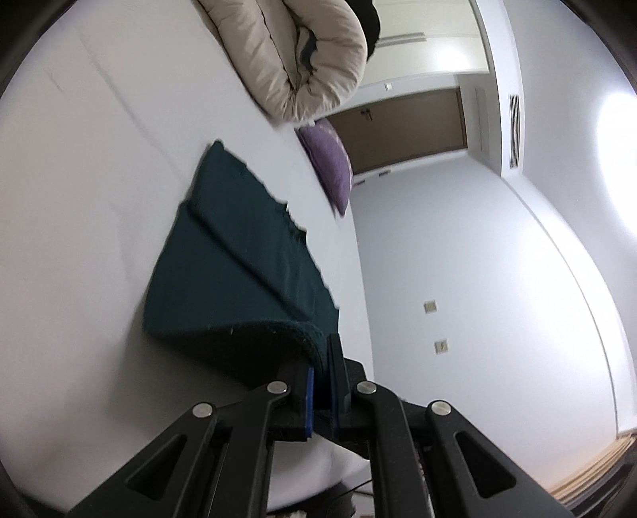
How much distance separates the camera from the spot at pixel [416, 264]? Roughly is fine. 2.08 metres.
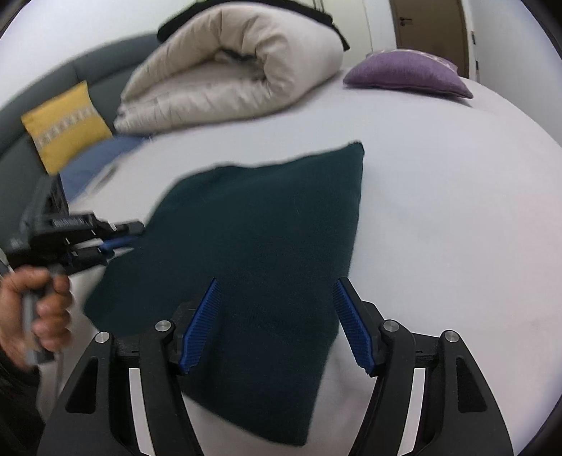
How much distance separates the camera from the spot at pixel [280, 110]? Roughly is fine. 0.53 metres.
